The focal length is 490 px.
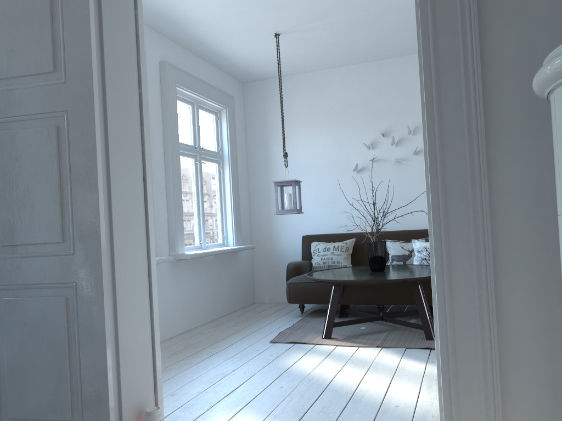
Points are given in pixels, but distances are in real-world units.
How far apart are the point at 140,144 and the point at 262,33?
281 centimetres

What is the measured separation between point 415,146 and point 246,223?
222cm

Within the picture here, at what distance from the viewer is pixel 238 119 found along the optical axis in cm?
604

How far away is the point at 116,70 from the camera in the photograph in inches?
84.5

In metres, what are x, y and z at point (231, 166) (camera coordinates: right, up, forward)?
(-0.58, 0.62, 5.64)

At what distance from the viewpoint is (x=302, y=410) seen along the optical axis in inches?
98.6

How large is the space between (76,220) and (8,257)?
36cm

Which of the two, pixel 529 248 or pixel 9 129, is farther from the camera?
pixel 9 129

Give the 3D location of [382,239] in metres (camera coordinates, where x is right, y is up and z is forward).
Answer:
(1.12, -0.22, 5.37)

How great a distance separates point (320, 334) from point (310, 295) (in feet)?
2.42

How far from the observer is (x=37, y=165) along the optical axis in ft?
6.73

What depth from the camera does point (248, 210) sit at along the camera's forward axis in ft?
20.2

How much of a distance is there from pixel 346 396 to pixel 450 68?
6.07 feet

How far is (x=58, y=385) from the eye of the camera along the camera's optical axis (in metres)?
2.03

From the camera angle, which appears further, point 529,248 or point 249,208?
point 249,208

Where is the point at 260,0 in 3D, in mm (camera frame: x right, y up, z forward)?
(-164, 1795, 3991)

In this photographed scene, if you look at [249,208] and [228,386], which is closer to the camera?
[228,386]

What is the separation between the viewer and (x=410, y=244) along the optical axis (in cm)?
505

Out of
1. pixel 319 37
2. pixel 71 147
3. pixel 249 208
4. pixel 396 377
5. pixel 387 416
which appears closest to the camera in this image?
pixel 71 147

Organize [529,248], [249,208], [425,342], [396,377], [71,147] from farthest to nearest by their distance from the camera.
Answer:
1. [249,208]
2. [425,342]
3. [396,377]
4. [71,147]
5. [529,248]

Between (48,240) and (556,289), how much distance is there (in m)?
1.91

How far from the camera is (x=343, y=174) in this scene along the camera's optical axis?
578 cm

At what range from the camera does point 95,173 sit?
6.55 ft
